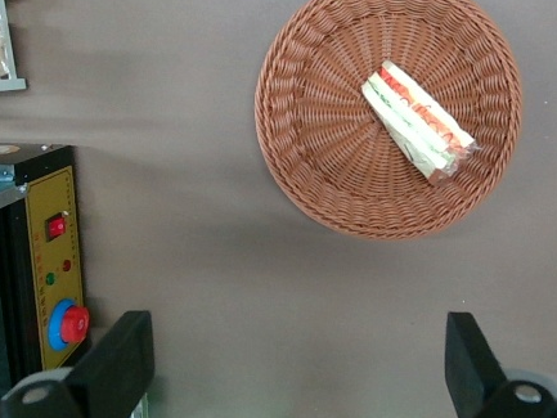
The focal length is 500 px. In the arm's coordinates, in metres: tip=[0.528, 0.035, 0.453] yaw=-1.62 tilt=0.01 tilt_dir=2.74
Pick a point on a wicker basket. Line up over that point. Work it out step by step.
Wicker basket: pixel (310, 140)
Where the gripper would land: (329, 139)
Error right in the picture ≈ -0.023 m
Error up in the picture ≈ 0.000 m
Picture right, in the arm's axes = (cos(yaw), sin(yaw)) = (cos(-1.62), sin(-1.62)) = (-0.049, -0.999)
Picture up, in the arm's axes = (-sin(yaw), cos(yaw)) = (0.999, -0.049)
Move = error right × picture right + error up × picture up = -0.023 × (-0.049, -0.999) + 0.000 × (0.999, -0.049) = (0.001, 0.023) m
Goal = tip + move = (0.528, 0.035) + (0.001, 0.023) = (0.529, 0.058) m
Length of the move = √(0.001² + 0.023²) = 0.023 m
Already lined up (within 0.02 m)? 0.023 ≥ 0.02, so no
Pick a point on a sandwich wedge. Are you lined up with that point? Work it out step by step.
Sandwich wedge: pixel (418, 120)
Where the gripper would land: (329, 139)
Error right in the picture ≈ 0.094 m
Error up in the picture ≈ 0.031 m
Picture right, in the arm's axes = (cos(yaw), sin(yaw)) = (cos(-1.62), sin(-1.62)) = (-0.049, -0.999)
Picture up, in the arm's axes = (-sin(yaw), cos(yaw)) = (0.999, -0.049)
Move = error right × picture right + error up × picture up = 0.094 × (-0.049, -0.999) + 0.031 × (0.999, -0.049) = (0.026, -0.095) m
Goal = tip + move = (0.528, 0.035) + (0.026, -0.095) = (0.554, -0.060) m
Length of the move = √(0.026² + (-0.095)²) = 0.098 m
Lined up (within 0.02 m)? 0.098 ≥ 0.02, so no
